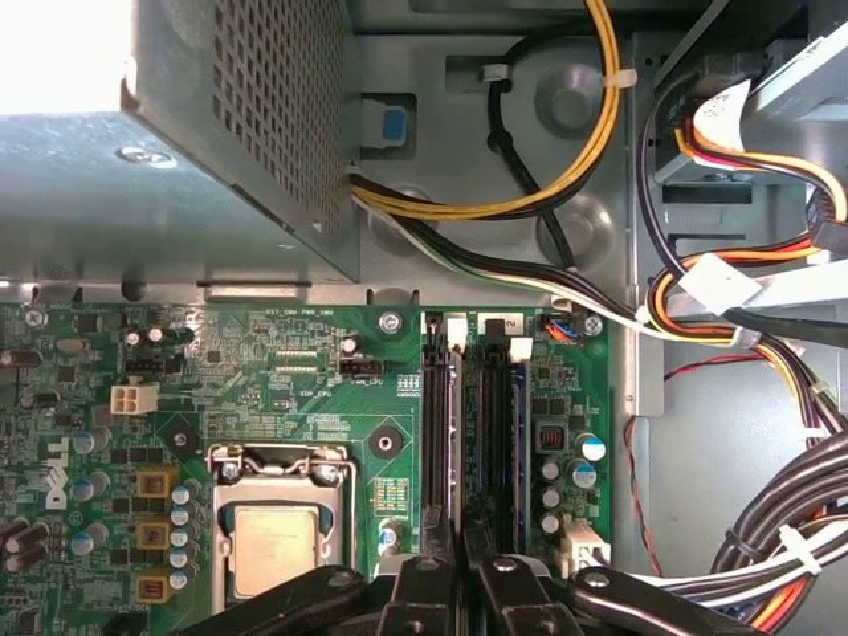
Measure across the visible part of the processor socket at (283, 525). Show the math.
Real size ≈ 5.0 cm
Edges: (212, 528), (355, 523)
Apparent size = √((355 - 212)² + (528 - 523)²) = 143 px
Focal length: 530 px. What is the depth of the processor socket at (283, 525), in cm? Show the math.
Distance from the camera = focal length · real size / apparent size = 530 · 5.0 / 143 = 18.5 cm
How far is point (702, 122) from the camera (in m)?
0.14
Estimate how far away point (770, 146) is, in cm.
15.1
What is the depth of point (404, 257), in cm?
20.1
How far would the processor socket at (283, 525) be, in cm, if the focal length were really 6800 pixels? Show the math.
Distance from the camera = focal length · real size / apparent size = 6800 · 5.0 / 143 = 237.8 cm
